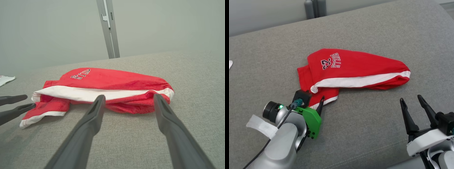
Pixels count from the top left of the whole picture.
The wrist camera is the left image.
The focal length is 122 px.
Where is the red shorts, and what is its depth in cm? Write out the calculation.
Position in the image: (115, 80)
Endpoints: (32, 100), (169, 83)
Size in the image = sqrt((169 - 32)**2 + (100 - 83)**2) = 138 px
Physical size ~ 28.7 cm
Distance from the camera = focal length * physical size / size in the image = 122 * 28.7 / 138 = 25.4 cm
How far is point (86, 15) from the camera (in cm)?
65.1
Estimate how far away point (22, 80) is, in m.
0.422
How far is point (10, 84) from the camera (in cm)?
40.6
